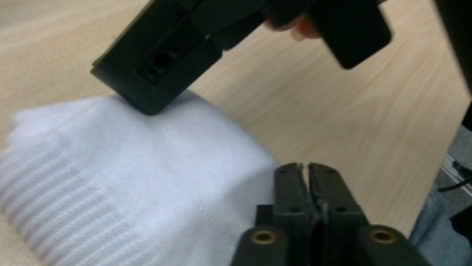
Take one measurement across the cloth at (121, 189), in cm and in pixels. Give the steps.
Real span ≈ 7.4 cm
Edges: (37, 254), (221, 114)
Apparent span = √((221 − 37)² + (254 − 114)²) = 231 px
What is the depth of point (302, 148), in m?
0.164
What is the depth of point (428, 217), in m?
0.241
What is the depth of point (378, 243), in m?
0.066
